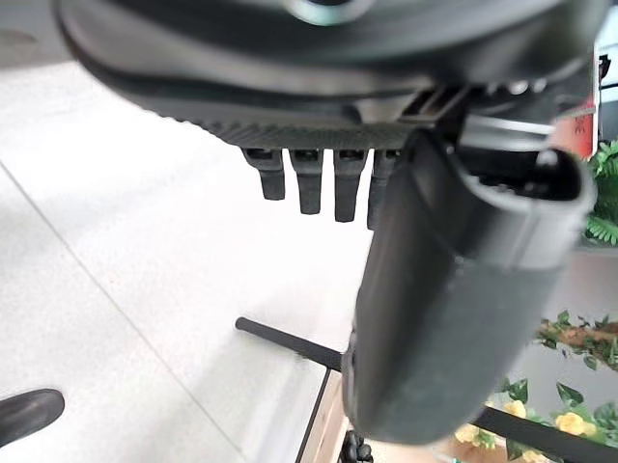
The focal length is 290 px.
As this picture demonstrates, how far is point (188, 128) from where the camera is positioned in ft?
2.004

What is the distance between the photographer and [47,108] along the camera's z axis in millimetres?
439

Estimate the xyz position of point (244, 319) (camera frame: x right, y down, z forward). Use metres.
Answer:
(-0.199, 0.194, 0.714)

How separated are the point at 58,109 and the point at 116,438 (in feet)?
1.855

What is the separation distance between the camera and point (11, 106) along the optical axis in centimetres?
40.7

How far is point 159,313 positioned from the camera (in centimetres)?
57.5

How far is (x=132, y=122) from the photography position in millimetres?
531

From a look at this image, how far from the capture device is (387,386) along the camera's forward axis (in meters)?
0.067

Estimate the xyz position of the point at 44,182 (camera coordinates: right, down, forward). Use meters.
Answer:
(-0.428, -0.087, 0.441)

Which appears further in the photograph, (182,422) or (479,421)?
(182,422)

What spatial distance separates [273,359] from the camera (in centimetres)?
80.4

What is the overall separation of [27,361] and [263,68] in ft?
2.023

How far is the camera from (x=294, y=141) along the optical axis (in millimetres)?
85

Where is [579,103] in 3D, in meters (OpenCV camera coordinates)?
(0.044, -0.024, 0.051)

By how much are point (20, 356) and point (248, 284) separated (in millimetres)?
411

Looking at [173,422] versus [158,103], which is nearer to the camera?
[158,103]

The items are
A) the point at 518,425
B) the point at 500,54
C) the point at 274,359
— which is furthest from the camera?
the point at 274,359

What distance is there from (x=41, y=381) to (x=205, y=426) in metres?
0.335

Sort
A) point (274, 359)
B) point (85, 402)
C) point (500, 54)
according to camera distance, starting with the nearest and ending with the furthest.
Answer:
point (500, 54) → point (85, 402) → point (274, 359)

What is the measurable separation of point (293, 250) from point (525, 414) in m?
0.626

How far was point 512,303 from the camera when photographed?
52 millimetres

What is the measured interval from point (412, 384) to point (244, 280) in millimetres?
706

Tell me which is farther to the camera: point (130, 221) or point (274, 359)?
point (274, 359)
